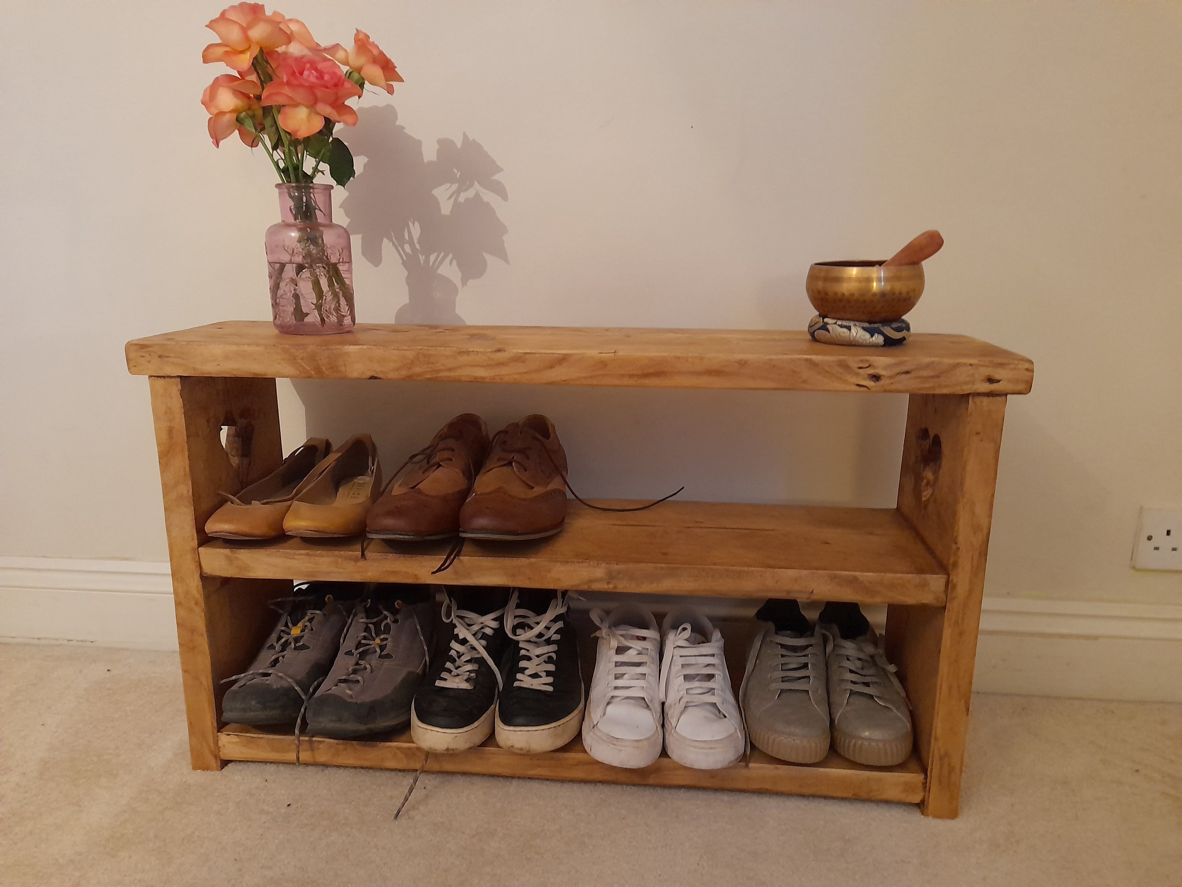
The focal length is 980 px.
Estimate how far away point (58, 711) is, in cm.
134.1
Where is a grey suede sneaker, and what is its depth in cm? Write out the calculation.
Position in the image: (376, 665)
Endpoints: (337, 737), (420, 586)
Span in pixels = sqrt((420 - 337)^2 + (737 - 586)^2) = 172 px
True span ≈ 21.3 cm
Depth = focal length * true span / span in pixels = 980 * 21.3 / 172 = 121.4 cm
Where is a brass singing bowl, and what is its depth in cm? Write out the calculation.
Position in the image: (864, 290)
Endpoints: (805, 289), (922, 290)
Span in pixels = sqrt((922 - 805)^2 + (290 - 289)^2) = 117 px
True span ≈ 13.2 cm
Depth = focal length * true span / span in pixels = 980 * 13.2 / 117 = 110.6 cm
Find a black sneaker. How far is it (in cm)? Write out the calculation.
Position in the image: (539, 675)
Endpoints: (538, 751), (541, 591)
Span in pixels = sqrt((541 - 538)^2 + (751 - 591)^2) = 160 px
True span ≈ 19.5 cm
Depth = focal length * true span / span in pixels = 980 * 19.5 / 160 = 119.4 cm
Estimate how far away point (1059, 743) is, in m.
1.295
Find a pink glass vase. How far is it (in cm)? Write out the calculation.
Position in the image: (310, 264)
Endpoints: (302, 185), (317, 335)
Span in pixels = sqrt((317 - 302)^2 + (335 - 185)^2) = 151 px
True span ≈ 18.3 cm
Depth = focal length * true span / span in pixels = 980 * 18.3 / 151 = 118.8 cm
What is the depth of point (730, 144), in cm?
131.7
